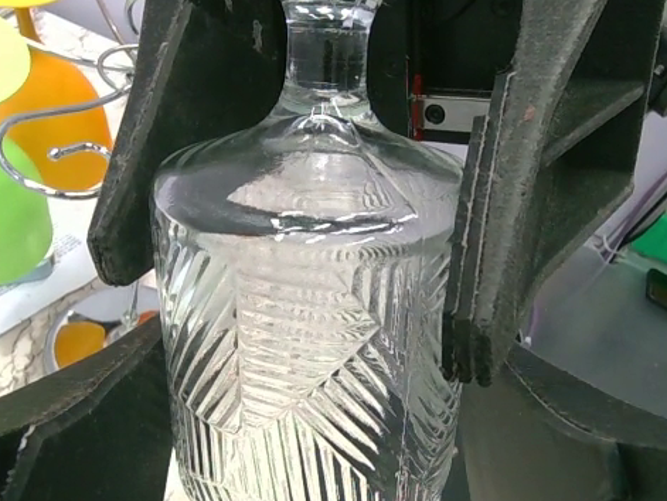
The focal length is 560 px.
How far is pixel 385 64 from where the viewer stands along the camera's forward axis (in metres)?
0.144

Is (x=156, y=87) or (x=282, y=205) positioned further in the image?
(x=156, y=87)

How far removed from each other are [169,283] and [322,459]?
4.1 centimetres

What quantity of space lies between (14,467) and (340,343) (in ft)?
0.153

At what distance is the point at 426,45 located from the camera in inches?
5.89

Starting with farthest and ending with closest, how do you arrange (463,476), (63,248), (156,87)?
1. (63,248)
2. (463,476)
3. (156,87)

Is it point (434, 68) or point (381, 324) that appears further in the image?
point (434, 68)

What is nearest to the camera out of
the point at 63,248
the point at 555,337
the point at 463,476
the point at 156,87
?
the point at 156,87

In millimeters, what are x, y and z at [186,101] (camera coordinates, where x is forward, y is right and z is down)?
(121, -32, -32)

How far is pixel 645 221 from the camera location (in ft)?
2.758

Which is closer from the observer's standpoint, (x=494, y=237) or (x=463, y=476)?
(x=494, y=237)

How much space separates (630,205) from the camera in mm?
845

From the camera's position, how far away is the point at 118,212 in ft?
0.358

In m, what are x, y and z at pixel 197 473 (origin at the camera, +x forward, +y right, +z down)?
(0.107, -0.026, 0.043)

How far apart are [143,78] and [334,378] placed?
2.89 inches

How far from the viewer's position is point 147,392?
107mm

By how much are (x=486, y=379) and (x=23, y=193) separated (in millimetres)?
328

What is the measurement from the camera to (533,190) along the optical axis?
0.283 ft

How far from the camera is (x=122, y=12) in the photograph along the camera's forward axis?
892 mm

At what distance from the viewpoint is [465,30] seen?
0.140 meters

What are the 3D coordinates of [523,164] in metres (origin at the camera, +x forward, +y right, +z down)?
(0.082, 0.028, -0.013)

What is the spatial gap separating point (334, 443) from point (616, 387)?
721mm

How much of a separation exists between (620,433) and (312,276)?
0.151ft
